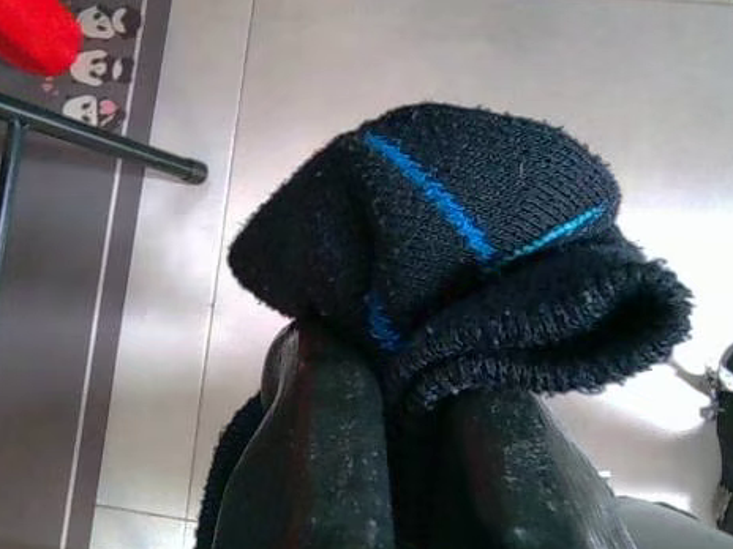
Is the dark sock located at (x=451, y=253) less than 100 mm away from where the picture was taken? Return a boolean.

true

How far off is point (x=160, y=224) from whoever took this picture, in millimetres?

around 657 mm

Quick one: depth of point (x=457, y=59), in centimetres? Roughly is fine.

around 64 cm

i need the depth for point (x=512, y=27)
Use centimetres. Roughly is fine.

around 64 cm

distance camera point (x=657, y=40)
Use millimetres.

around 630 mm

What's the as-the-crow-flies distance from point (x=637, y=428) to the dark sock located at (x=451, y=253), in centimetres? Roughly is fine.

around 61 cm

